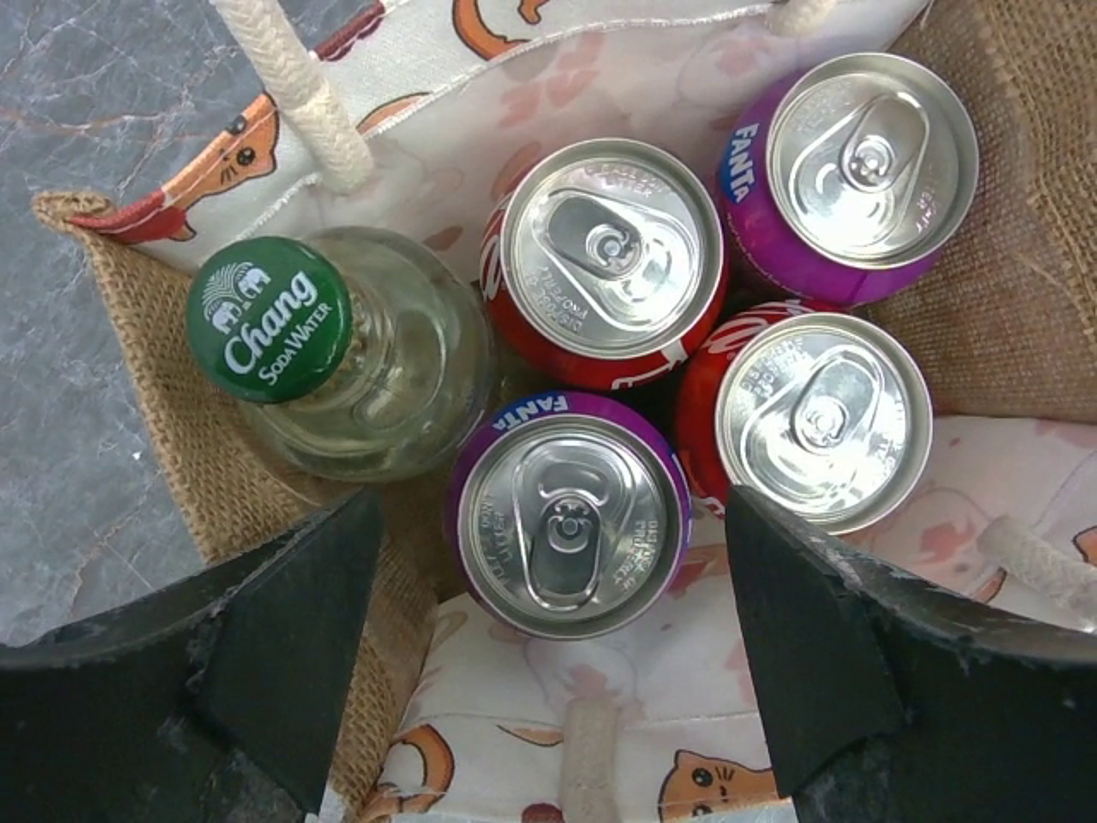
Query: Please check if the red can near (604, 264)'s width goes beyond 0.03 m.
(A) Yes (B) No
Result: A
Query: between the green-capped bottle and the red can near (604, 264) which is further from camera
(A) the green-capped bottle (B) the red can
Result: B
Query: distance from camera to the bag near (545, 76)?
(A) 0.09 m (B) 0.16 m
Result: B
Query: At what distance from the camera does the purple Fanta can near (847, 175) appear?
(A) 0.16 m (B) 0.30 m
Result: A
